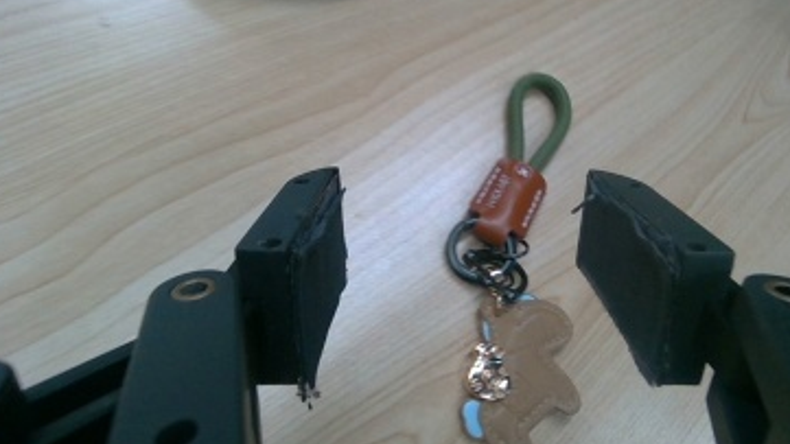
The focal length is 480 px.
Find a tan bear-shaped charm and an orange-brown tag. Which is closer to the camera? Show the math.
Tan bear-shaped charm: at (521, 388), depth ≈ 16.4 cm
Orange-brown tag: at (508, 195), depth ≈ 19.3 cm
Comparison: 16.4 < 19.3
Closer: tan bear-shaped charm
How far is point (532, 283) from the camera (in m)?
0.190
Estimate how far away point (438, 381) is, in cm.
16.3
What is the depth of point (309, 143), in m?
0.197
